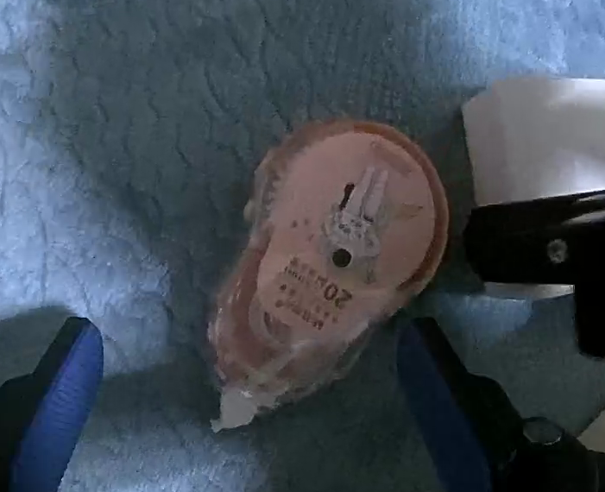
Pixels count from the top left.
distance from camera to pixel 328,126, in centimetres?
12.3
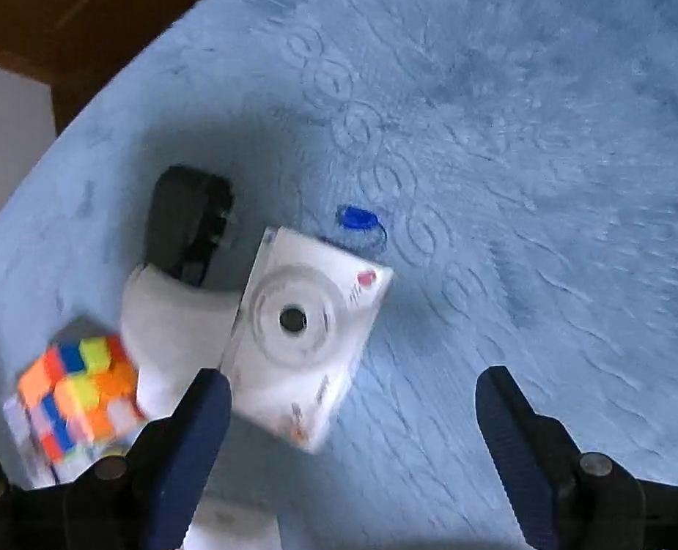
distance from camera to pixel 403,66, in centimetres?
18.7
